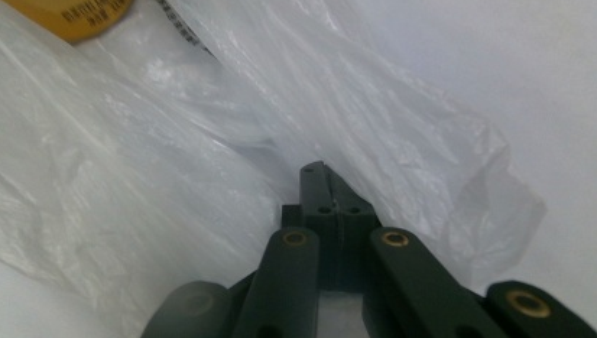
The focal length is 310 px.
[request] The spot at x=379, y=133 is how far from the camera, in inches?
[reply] 5 inches
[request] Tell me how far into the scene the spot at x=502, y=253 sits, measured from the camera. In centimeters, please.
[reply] 10 centimeters
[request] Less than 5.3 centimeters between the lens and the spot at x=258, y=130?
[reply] No
